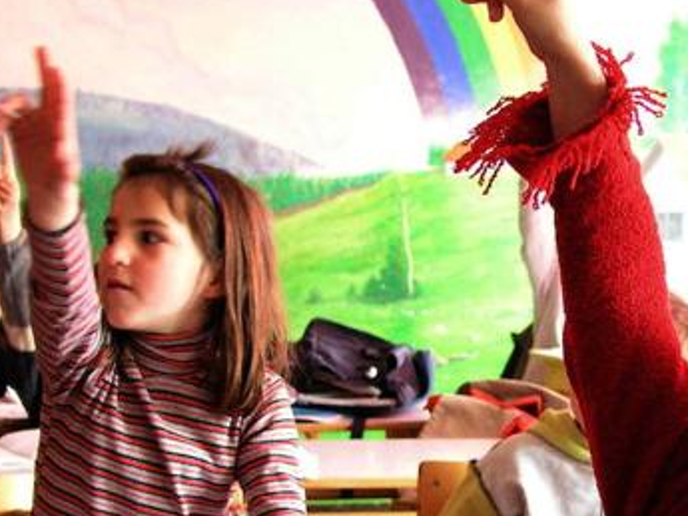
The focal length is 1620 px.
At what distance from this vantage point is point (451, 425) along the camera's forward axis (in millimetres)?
4233

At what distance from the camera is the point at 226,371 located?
2.03 m

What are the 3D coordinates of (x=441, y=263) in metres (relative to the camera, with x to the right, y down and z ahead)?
(0.41, 0.03, 6.85)

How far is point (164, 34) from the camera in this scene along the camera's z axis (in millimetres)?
6569

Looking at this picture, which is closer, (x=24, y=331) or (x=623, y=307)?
(x=623, y=307)

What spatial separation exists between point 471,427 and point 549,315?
4.75ft

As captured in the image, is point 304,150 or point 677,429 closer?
point 677,429

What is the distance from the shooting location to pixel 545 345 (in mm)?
5551

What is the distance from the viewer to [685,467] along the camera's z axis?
49.8 inches

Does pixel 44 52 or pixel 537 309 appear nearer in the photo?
pixel 44 52

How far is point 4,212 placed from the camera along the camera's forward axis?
219 cm

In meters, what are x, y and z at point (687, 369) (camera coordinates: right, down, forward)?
(0.27, 0.09, 1.25)

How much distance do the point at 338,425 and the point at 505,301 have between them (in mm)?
2475

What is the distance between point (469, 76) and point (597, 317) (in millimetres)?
5692

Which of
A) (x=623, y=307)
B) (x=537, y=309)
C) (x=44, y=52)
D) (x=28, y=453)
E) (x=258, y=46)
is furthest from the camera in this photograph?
(x=258, y=46)

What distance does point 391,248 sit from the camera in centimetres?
678

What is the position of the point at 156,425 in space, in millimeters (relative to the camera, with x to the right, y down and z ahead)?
(-233, 209, 2033)

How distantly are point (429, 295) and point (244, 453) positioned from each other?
4843 mm

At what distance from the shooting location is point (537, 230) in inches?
226

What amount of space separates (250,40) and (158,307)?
4714mm

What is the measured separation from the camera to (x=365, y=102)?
6785mm

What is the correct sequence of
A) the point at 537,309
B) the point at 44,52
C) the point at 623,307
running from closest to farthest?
the point at 623,307
the point at 44,52
the point at 537,309

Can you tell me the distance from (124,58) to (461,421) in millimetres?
2866
